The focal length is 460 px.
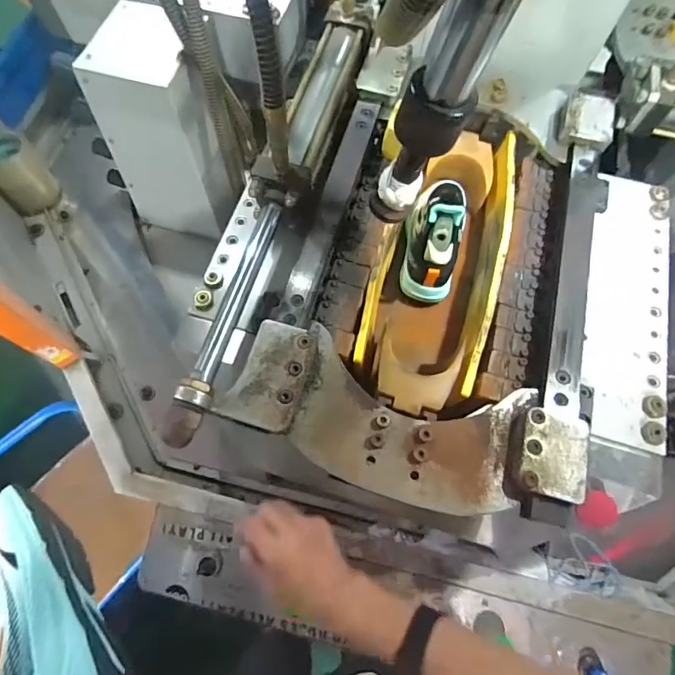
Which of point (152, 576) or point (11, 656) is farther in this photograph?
point (152, 576)

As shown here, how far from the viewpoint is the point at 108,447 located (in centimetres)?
62.9

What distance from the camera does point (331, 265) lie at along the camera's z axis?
0.560 m

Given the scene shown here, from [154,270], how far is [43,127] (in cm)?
41.2

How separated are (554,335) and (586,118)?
0.321 metres

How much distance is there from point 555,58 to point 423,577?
30.12 inches

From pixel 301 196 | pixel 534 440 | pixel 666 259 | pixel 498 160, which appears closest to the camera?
pixel 534 440

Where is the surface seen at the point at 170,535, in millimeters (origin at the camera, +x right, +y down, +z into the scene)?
(-218, 256, 599)

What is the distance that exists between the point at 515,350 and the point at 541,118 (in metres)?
0.363

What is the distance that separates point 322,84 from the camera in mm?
586

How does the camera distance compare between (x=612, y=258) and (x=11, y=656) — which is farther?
(x=612, y=258)

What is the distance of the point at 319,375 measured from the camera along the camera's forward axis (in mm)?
487

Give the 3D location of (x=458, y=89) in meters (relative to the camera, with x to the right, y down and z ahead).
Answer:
(0.092, -0.189, 0.340)

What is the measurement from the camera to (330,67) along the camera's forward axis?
1.947 feet

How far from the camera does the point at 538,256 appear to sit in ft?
1.887

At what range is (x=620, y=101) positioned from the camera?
0.646 meters

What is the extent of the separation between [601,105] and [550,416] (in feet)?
1.450

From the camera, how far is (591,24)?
627mm

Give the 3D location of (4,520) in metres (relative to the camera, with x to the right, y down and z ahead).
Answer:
(-0.240, 0.131, 0.328)

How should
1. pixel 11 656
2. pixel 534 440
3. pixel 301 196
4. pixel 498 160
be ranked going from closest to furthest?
1. pixel 11 656
2. pixel 534 440
3. pixel 301 196
4. pixel 498 160

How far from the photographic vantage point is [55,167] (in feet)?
2.941

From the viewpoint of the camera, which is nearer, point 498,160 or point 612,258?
point 612,258

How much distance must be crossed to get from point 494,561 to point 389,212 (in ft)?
1.654
